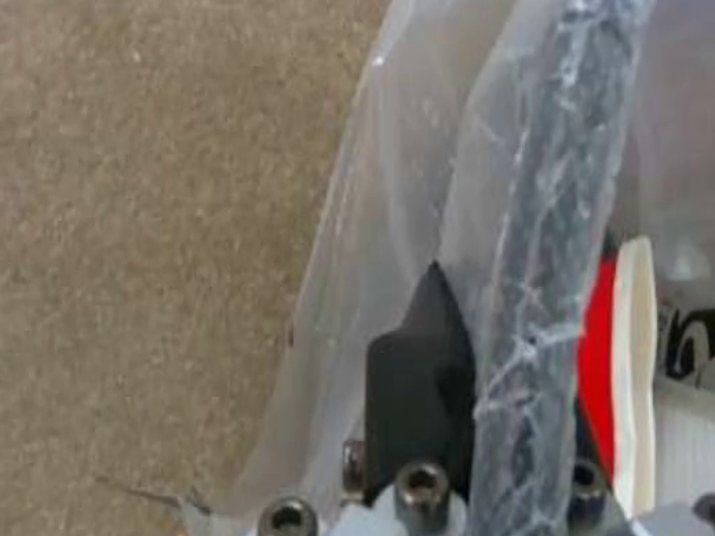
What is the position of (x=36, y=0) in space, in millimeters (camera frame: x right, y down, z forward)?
(-181, -113, 397)

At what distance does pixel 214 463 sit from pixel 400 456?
0.255 metres

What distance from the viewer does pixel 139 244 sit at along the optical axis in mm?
365

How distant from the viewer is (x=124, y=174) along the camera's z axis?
0.374 m

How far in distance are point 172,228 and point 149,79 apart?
0.072m

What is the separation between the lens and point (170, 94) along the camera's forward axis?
39.6cm

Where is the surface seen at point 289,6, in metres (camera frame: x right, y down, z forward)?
(-0.041, -0.123, 0.433)

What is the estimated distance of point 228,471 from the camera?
0.348m

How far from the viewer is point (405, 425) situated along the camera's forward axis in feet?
0.375

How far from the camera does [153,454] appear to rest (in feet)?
1.118

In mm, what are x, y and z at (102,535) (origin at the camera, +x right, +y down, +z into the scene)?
(-123, 98, 328)

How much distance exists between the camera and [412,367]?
12.1 cm

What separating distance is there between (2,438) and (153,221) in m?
0.109

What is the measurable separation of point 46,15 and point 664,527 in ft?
1.312

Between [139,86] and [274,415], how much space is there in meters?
0.161

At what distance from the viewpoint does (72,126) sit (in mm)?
377

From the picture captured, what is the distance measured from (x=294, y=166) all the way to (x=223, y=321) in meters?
0.082

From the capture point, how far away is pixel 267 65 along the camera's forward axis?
1.367 ft
